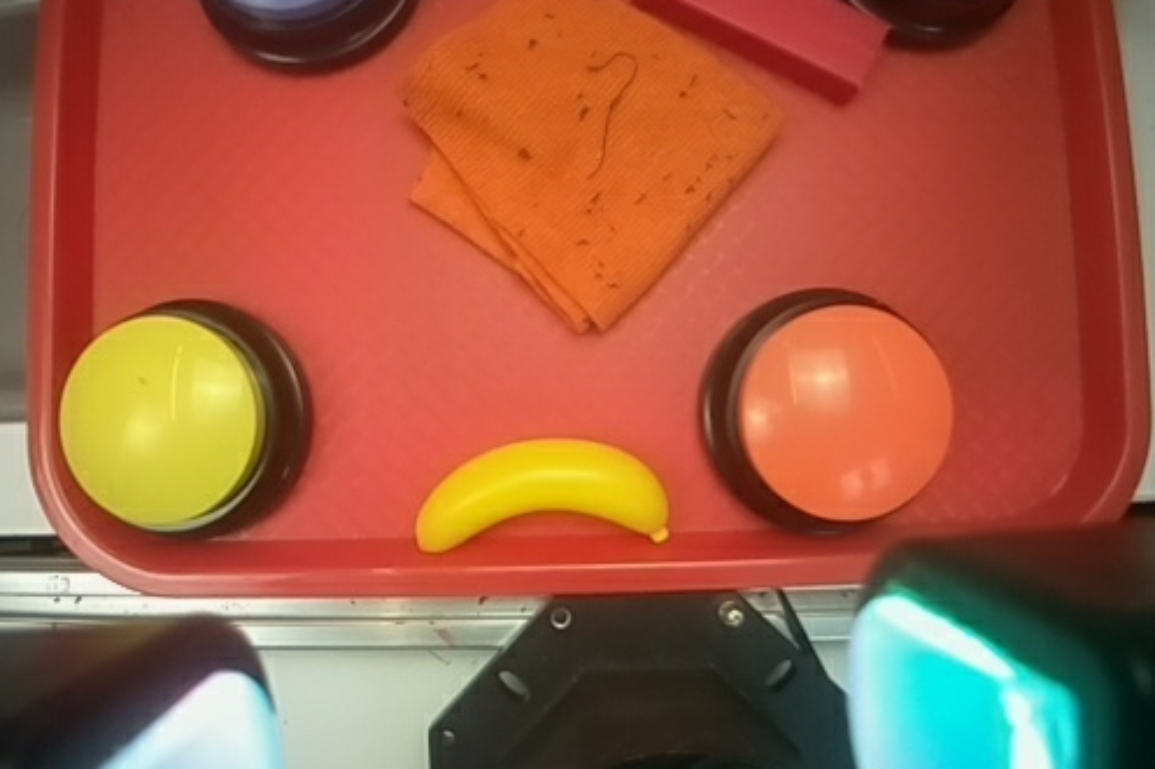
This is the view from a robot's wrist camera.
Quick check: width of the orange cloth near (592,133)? 11.0cm
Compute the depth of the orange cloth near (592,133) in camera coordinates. 27.0cm
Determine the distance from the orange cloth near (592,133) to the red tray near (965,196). 14.4cm
